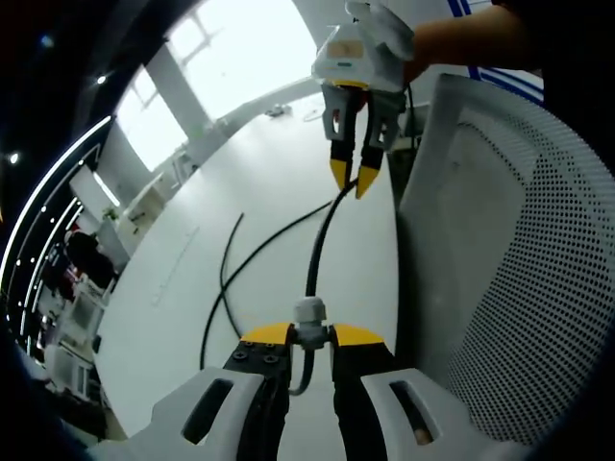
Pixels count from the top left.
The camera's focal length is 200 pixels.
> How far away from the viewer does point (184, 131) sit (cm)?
About 231.0 cm.
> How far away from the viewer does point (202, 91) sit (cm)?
About 190.9 cm.
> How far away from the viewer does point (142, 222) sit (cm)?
About 310.6 cm.
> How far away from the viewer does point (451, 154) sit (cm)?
About 17.3 cm.
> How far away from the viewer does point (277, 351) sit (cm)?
About 8.0 cm.
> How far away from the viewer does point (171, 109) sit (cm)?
About 202.0 cm.
